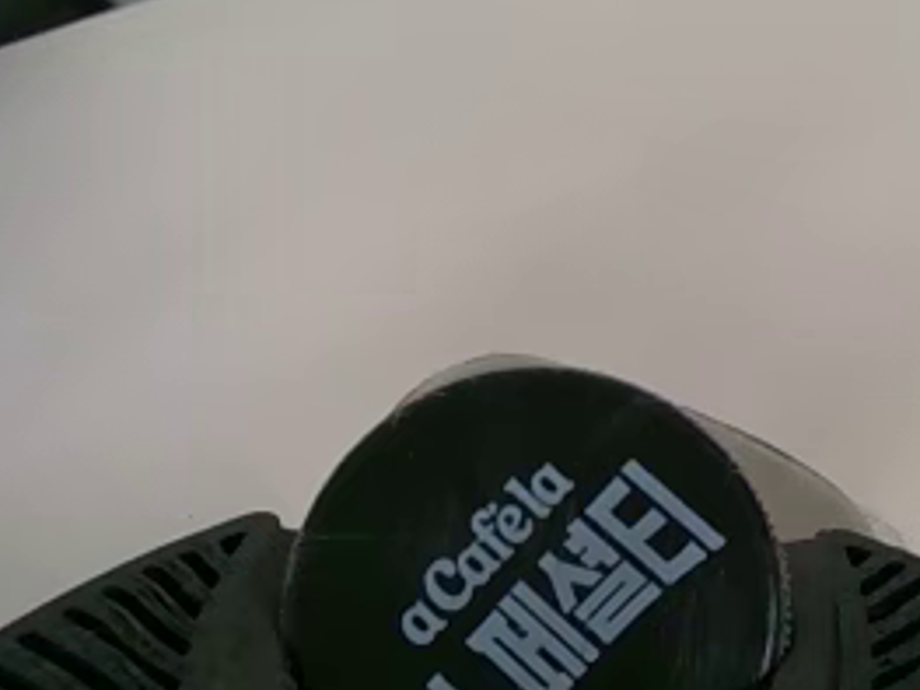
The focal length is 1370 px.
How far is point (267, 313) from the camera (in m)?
0.37
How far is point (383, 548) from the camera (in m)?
0.11
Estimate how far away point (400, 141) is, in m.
0.40
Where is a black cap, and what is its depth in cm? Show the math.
Pixel: (536, 611)
Edge pixels: (298, 548), (762, 681)
Size in the image = sqrt((762 - 298)^2 + (681 - 548)^2) = 483 px
Actual size: about 3.7 cm
Depth = focal length * actual size / size in the image = 1370 * 3.7 / 483 = 10.5 cm
